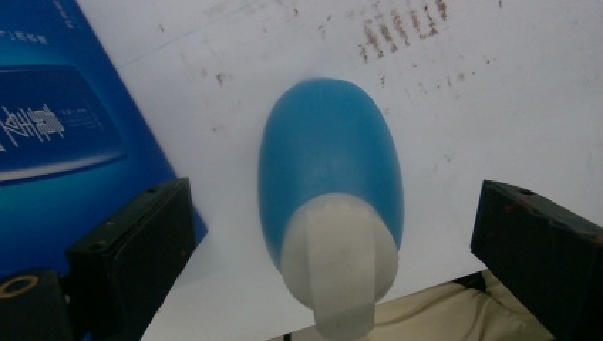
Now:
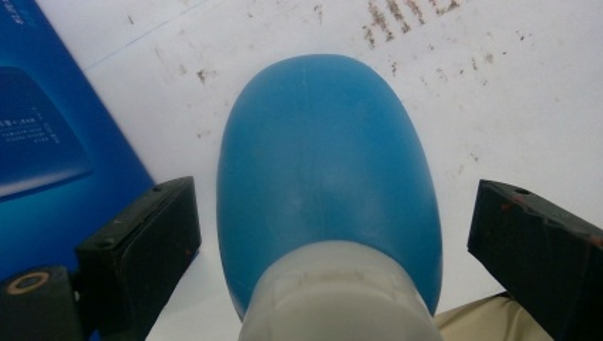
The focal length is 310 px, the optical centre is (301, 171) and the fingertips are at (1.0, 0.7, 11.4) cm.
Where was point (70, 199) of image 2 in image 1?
[111, 177]
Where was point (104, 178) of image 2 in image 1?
[135, 162]
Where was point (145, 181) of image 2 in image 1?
[166, 166]
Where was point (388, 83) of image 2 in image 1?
[375, 99]
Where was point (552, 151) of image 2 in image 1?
[511, 156]
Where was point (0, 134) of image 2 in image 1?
[64, 120]
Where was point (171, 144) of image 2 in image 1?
[189, 135]
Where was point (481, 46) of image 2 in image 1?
[455, 66]
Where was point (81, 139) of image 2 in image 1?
[118, 128]
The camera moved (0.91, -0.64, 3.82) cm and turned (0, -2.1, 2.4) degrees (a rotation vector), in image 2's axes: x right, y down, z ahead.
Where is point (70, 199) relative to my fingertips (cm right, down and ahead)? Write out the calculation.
Same point in image 1: (111, 177)
Lens distortion: small
Corrected for the turn = (111, 177) rotated by (0, 2.1, -2.4) degrees = (127, 184)
Parallax in x = 127 − 70 = 57 px
Pixels from centre = 127 − 301 = -174 px
Depth = (focal length × move right − pixels from centre × move ahead) ÷ parallax = (310 × 0.91 − (-174) × 3.82) ÷ 57 = (282.1 − (-664.68)) ÷ 57 = 946.78 ÷ 57 = 16.6 cm
Right of the camera = (x − centre x) × depth ÷ focal length = (70 − 301) × 16.6 ÷ 310 = -12.4 cm
Down from the camera = (y − centre y) × depth ÷ focal length = (199 − 171) × 16.6 ÷ 310 = 1.5 cm
Offset = (right, down, depth) − fingertips = (-12.4, 1.5, 16.6) − (1.0, 0.7, 11.4) = (-13.4, 0.8, 5.2) cm
Is that point where the fingertips would close? no
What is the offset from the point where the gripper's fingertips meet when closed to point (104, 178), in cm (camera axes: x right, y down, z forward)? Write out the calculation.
Same point in image 1: (135, 162)
Lens distortion: small
Corrected for the turn = (135, 162) rotated by (0, 2.1, -2.4) degrees = (149, 169)
Parallax in x = 149 − 104 = 45 px
Pixels from centre = 149 − 301 = -152 px
Depth = (focal length × move right − pixels from centre × move ahead) ÷ parallax = (310 × 0.91 − (-152) × 3.82) ÷ 45 = (282.1 − (-580.64)) ÷ 45 = 862.74 ÷ 45 = 19.2 cm
Right of the camera = (x − centre x) × depth ÷ focal length = (104 − 301) × 19.2 ÷ 310 = -12.2 cm
Down from the camera = (y − centre y) × depth ÷ focal length = (178 − 171) × 19.2 ÷ 310 = 0.4 cm
Offset = (right, down, depth) − fingertips = (-12.2, 0.4, 19.2) − (1.0, 0.7, 11.4) = (-13.2, -0.3, 7.8) cm
Is that point where the fingertips would close? no
